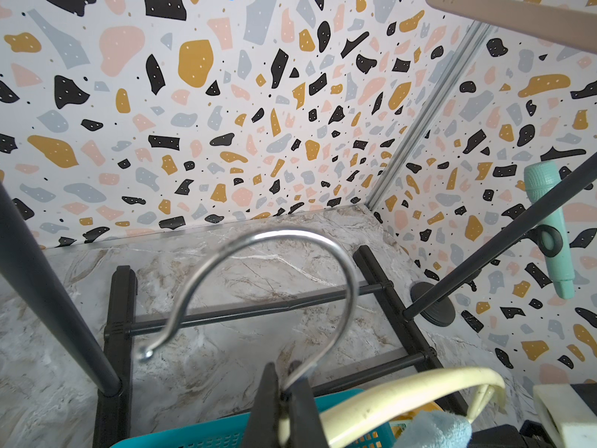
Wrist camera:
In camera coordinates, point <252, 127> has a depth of 51.5 centimetres.
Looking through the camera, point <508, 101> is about 62.6 centimetres away.
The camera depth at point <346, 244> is 72.4 centimetres.
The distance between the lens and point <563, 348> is 59.4 centimetres.
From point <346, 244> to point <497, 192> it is 38.1 centimetres.
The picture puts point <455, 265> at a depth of 75.2 centimetres.
